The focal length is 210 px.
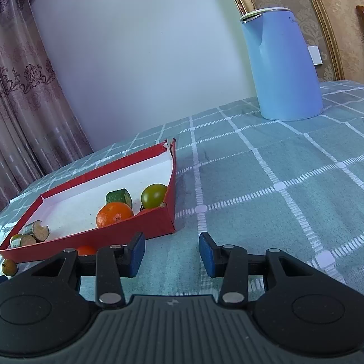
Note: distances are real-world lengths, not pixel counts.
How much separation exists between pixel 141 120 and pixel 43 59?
2.917 ft

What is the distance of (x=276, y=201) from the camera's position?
193 millimetres

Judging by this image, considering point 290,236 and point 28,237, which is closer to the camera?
point 290,236

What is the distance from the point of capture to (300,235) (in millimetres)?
147

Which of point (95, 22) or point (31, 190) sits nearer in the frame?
point (31, 190)

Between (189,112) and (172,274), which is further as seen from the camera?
(189,112)

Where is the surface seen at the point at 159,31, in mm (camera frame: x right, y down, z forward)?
(-106, -794, 887)

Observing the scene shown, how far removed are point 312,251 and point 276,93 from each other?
1.080 ft

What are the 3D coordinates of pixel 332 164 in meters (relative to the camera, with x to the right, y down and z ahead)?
(0.180, -0.022, 0.203)

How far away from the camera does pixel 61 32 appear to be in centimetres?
95.2

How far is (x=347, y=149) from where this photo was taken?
0.698 feet

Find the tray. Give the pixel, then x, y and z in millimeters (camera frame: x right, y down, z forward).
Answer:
(118, 232), at (-63, 51, 201)

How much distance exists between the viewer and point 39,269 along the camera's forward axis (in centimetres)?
6.5

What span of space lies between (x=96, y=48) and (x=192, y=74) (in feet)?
2.027

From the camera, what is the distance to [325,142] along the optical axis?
248 mm

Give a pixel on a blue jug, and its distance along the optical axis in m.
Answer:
[284,64], 0.311 m

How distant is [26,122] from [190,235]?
1.207m

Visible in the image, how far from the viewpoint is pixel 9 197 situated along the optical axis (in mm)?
849

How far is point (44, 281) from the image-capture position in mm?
55

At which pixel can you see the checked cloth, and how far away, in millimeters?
[301,182], 202 millimeters
